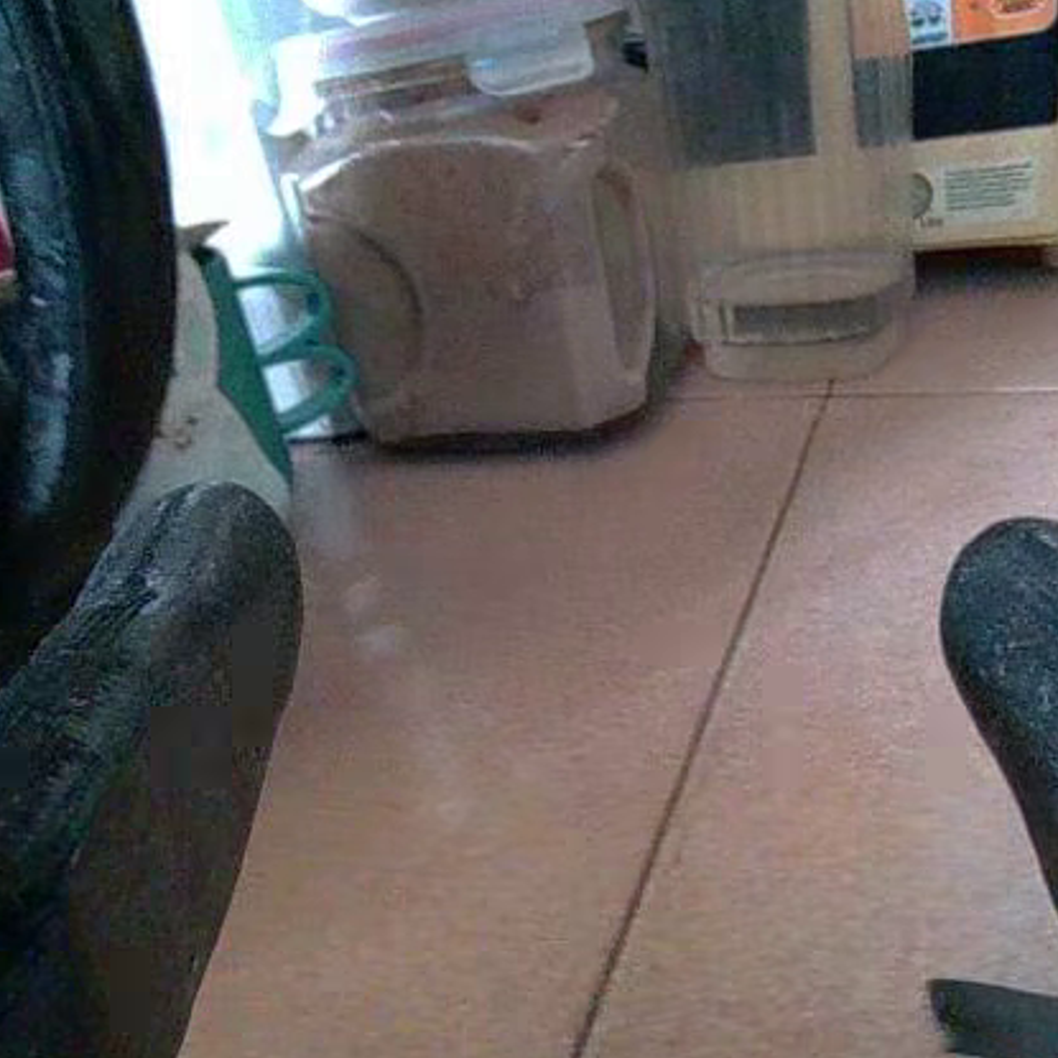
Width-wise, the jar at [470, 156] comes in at 11.8 centimetres.
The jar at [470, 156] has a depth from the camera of 30.8 centimetres.
